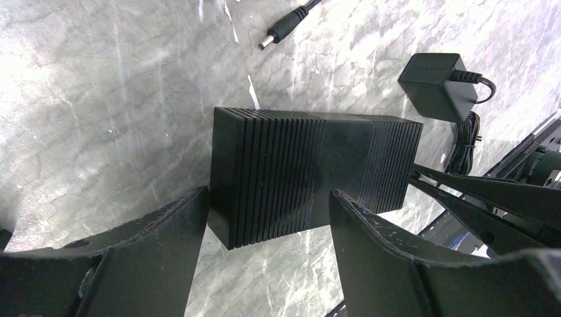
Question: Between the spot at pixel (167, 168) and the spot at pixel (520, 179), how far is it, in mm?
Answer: 460 millimeters

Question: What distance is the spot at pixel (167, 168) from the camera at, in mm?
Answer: 139 millimeters

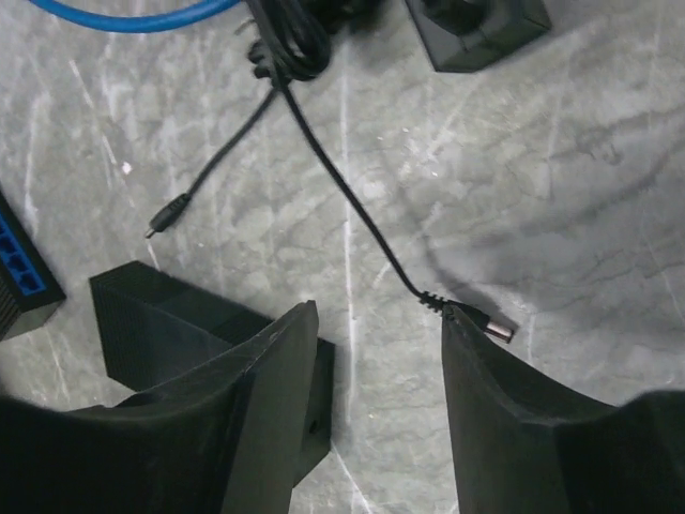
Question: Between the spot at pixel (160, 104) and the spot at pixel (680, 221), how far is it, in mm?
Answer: 218 millimeters

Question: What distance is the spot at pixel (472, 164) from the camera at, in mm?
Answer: 149 millimeters

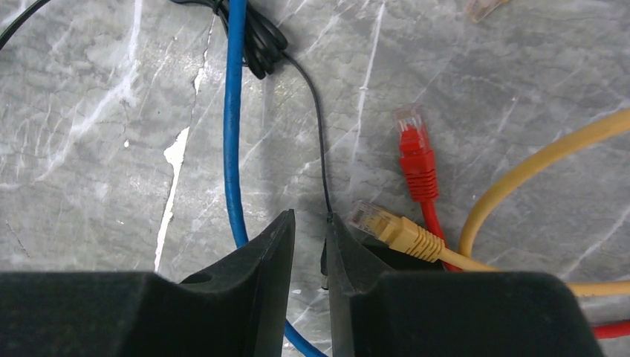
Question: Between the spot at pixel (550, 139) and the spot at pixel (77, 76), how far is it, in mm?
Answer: 225 millimeters

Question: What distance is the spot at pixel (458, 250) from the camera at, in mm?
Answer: 160 millimeters

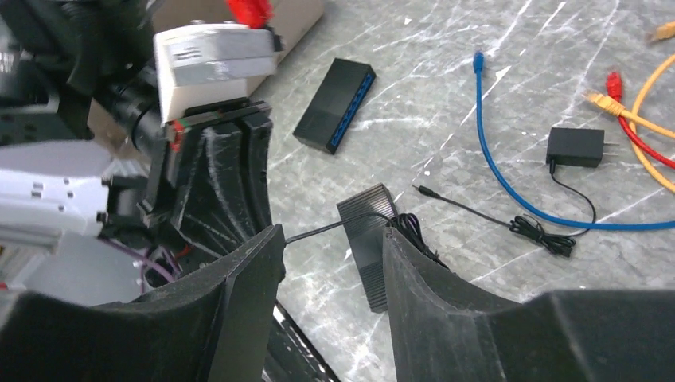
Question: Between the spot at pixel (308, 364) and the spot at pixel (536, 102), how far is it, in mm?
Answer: 421 millimeters

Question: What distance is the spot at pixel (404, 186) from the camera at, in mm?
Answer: 446 millimeters

